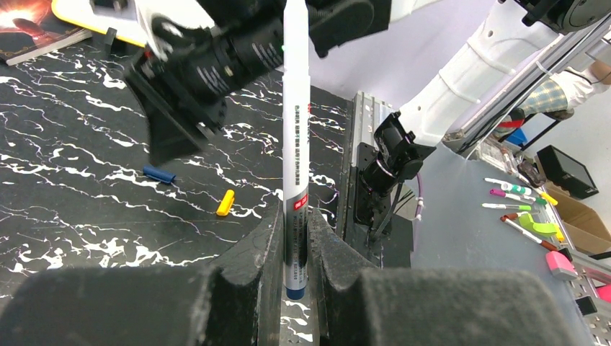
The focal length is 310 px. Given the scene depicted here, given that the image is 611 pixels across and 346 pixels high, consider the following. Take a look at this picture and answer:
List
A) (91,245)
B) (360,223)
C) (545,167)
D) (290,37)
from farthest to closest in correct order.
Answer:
(545,167) → (360,223) → (91,245) → (290,37)

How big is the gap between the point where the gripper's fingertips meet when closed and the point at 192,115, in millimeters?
202

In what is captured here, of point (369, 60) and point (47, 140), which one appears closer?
point (47, 140)

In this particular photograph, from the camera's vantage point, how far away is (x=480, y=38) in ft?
1.22

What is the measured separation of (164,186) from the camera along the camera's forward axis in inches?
16.68

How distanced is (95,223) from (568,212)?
99.94 inches

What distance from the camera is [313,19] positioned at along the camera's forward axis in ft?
0.81

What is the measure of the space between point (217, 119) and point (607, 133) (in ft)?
9.29

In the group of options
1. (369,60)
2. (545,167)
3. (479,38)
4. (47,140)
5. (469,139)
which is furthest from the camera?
(545,167)

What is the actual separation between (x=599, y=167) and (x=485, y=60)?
2521 millimetres

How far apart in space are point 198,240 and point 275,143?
0.23m

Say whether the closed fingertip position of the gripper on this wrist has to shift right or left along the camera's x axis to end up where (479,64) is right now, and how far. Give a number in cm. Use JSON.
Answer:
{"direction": "right", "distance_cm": 22.1}

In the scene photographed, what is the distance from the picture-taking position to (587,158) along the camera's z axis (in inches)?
85.62

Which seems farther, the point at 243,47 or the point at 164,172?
the point at 164,172

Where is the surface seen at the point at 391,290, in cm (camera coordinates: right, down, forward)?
(1.0, 1.2, 3.2)

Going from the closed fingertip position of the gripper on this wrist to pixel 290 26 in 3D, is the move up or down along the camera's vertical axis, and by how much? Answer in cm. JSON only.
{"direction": "up", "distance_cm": 6.9}

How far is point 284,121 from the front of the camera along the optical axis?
11.4cm

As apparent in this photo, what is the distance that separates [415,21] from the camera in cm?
62.7

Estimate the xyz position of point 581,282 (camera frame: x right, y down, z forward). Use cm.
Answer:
(58.5, 22.2, 63.9)

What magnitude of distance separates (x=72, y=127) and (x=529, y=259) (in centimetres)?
84.0

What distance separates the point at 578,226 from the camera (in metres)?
1.93

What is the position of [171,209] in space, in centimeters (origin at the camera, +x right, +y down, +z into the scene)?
(-16.8, 4.4, 40.8)

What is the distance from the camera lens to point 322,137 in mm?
615

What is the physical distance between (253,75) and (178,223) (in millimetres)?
221

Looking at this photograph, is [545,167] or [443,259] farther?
[545,167]

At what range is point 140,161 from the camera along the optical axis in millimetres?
433

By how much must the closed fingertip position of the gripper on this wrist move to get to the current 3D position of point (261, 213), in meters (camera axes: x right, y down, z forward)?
(-0.054, 0.036, 0.307)
